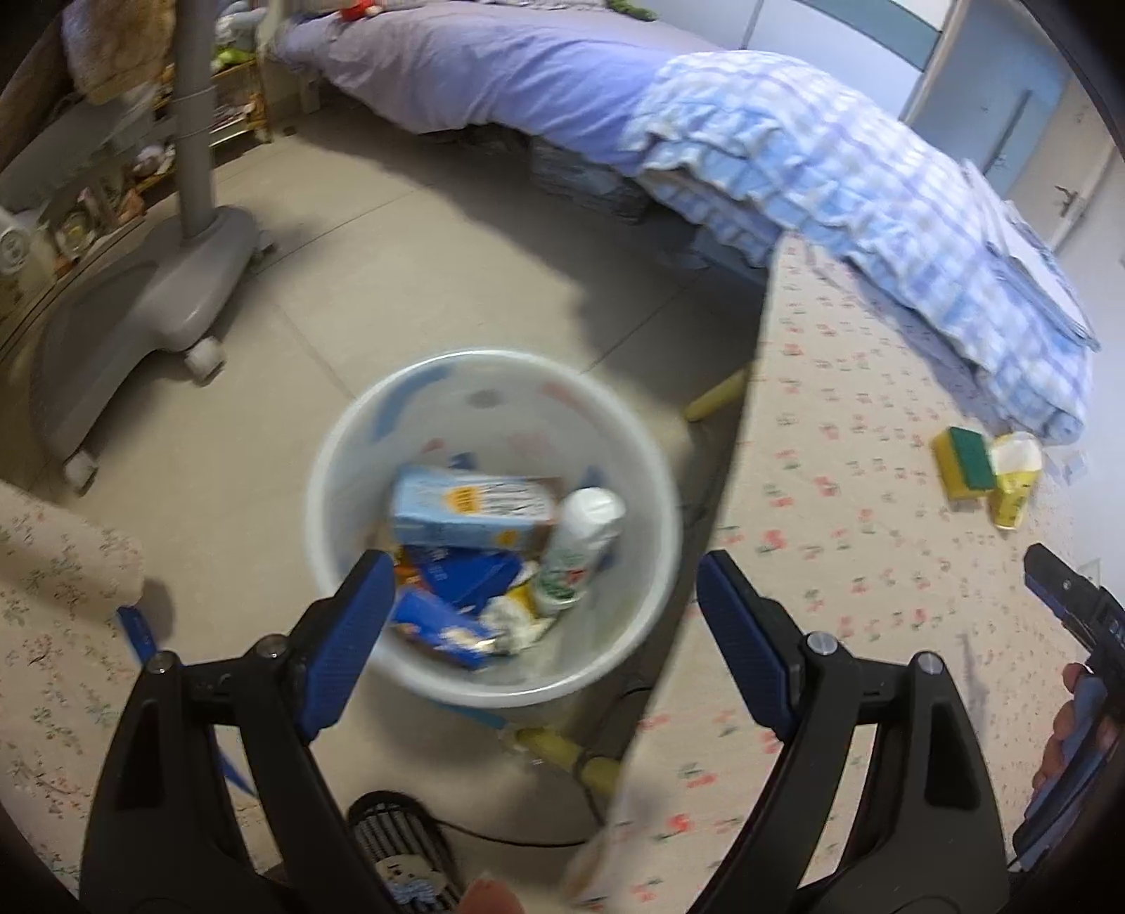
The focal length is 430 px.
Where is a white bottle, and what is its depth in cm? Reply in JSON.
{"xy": [591, 515], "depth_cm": 24.6}
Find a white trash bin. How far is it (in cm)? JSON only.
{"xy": [482, 410], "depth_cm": 27.9}
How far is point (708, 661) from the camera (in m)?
0.174
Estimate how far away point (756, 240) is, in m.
0.473
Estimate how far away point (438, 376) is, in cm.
23.5
